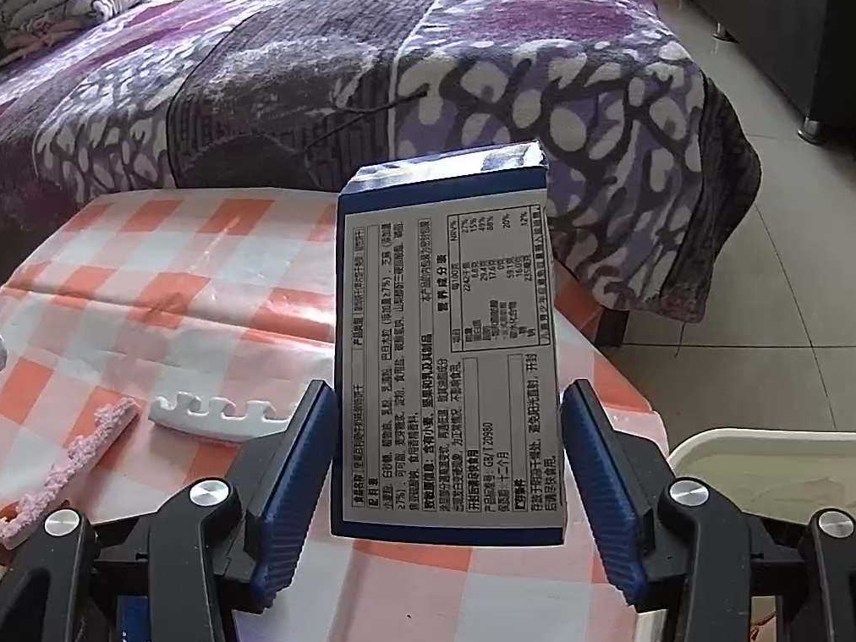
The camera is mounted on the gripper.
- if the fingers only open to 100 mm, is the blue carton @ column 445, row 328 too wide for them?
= No
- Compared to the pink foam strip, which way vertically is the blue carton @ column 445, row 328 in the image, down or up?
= up
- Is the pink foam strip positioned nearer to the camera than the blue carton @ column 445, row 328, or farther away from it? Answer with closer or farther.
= farther
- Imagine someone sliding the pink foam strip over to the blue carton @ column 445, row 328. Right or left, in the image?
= right
